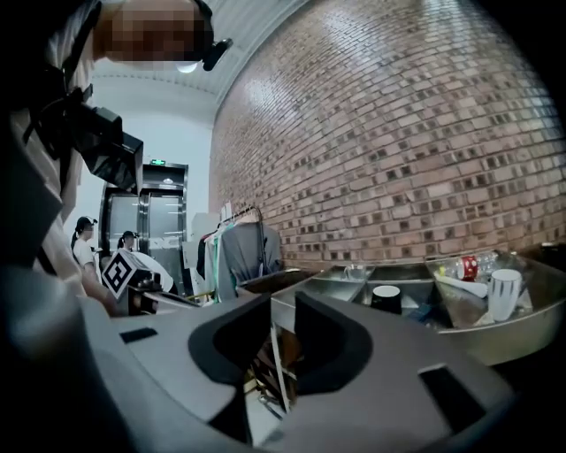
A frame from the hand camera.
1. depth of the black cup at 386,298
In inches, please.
Approximately 9.7 in.
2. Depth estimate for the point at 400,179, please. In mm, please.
Depth: 471 mm.
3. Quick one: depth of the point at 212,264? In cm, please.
The camera is 126.3 cm from the point at 212,264.
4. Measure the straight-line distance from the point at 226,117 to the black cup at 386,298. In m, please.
Close to 3.543 m.
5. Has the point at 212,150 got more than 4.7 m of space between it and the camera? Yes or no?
No.
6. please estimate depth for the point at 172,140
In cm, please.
About 252.6 cm.
